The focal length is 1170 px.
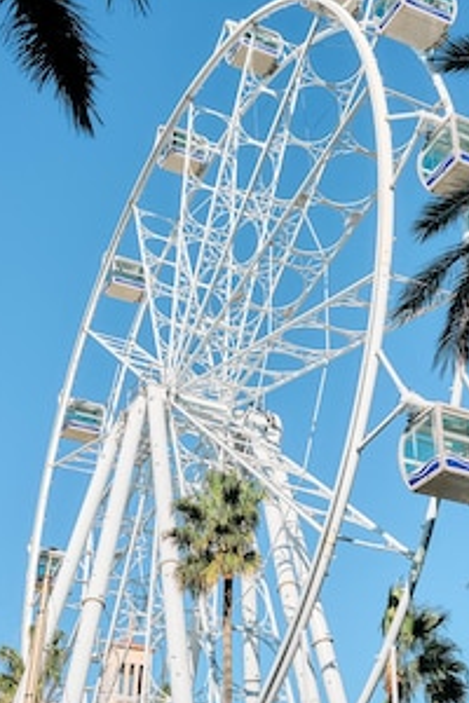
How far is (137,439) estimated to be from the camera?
1218 inches

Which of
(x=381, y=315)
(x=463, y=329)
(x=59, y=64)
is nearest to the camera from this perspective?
(x=59, y=64)

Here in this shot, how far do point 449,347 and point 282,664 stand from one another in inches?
380

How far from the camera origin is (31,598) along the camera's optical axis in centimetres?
3588

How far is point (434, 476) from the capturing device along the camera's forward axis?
930 inches

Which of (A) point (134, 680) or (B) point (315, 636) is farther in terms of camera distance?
(A) point (134, 680)

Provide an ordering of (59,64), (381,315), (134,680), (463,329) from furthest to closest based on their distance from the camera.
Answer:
1. (134,680)
2. (381,315)
3. (463,329)
4. (59,64)

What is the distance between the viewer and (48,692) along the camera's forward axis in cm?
3459

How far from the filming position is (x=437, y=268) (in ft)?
49.0

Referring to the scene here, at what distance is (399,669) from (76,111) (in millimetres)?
24344

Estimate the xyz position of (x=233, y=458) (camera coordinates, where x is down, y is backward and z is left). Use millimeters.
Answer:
(2589, -28892, 16)

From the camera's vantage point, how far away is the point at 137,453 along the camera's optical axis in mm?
31189

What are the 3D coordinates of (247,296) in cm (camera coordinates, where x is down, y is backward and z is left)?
(-140, -2951, -33)

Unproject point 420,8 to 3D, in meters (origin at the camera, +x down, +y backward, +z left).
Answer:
(-8.77, -29.09, -4.76)

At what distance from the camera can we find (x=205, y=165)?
35.9m

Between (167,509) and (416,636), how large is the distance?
7659 mm

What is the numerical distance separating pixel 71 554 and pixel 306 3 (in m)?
15.3

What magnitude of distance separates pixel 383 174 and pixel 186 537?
32.6ft

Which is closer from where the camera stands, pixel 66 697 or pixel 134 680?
pixel 66 697

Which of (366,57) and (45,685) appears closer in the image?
(366,57)

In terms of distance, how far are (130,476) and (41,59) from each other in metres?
22.9

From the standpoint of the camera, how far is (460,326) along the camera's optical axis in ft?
47.2

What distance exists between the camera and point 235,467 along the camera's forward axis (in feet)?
98.2
